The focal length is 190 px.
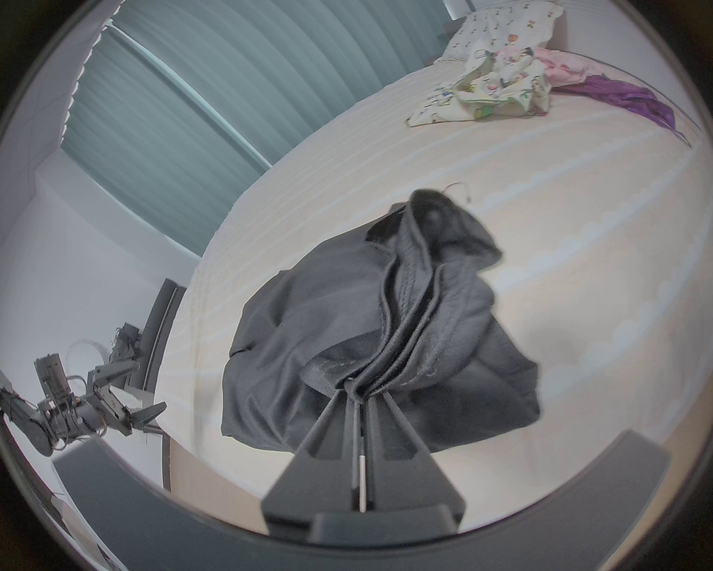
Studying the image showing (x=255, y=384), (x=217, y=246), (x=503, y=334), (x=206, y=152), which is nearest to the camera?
(x=503, y=334)

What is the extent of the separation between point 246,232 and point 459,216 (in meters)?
0.600

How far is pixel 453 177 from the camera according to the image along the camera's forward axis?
0.186 meters

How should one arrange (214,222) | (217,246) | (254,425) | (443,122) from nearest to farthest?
(254,425), (443,122), (217,246), (214,222)

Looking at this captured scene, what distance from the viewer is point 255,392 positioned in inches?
6.00

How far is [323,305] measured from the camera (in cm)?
15.4

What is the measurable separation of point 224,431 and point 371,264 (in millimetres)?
247

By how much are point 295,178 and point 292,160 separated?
1.234 ft

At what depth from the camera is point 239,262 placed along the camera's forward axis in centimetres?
43.6

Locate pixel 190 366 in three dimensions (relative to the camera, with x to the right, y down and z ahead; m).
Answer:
(-0.395, 0.190, 0.351)

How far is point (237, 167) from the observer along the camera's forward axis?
4.288 feet

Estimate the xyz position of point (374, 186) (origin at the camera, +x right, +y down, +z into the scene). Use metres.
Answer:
(0.027, -0.145, 0.260)

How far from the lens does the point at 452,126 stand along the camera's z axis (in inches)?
9.31

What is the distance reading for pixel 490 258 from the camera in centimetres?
12.3

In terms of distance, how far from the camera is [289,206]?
1.370ft

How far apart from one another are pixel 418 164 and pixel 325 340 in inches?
9.96

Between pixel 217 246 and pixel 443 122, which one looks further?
pixel 217 246

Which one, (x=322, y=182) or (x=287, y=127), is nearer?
(x=322, y=182)

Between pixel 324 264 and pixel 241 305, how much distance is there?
245 mm

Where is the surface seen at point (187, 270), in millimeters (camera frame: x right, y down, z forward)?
(-1992, -190, 1821)

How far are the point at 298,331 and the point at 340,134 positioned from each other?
0.680 meters

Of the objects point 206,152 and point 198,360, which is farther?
point 206,152

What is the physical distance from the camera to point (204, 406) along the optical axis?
24.4cm
